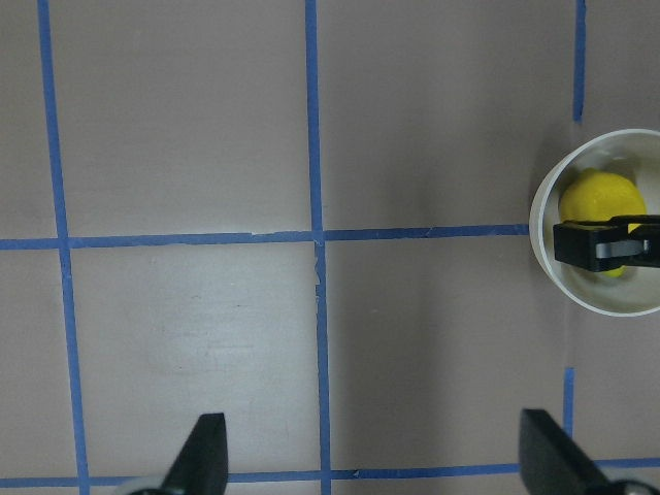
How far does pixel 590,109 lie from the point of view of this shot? Somewhere near 44.1 cm.
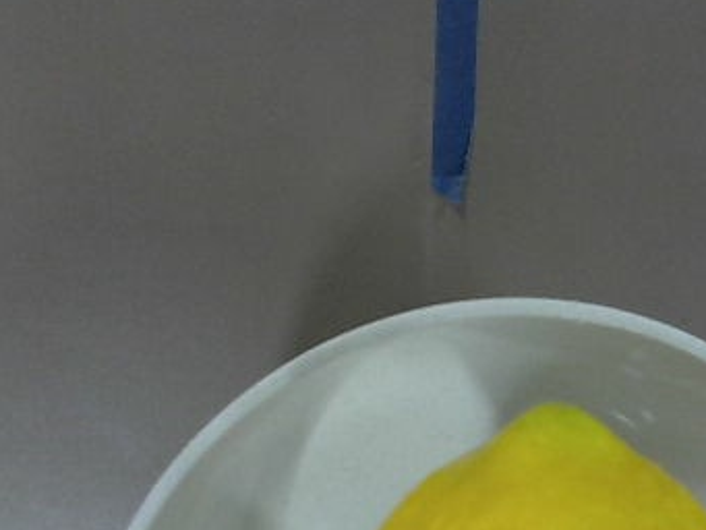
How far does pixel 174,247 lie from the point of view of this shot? Somewhere near 23.4 cm.
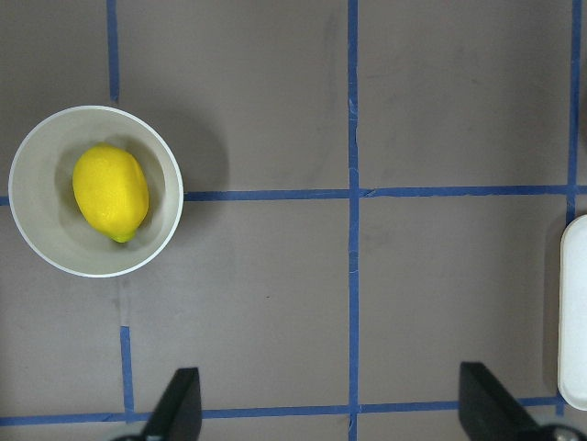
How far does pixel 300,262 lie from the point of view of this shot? Somewhere near 45.6 cm.
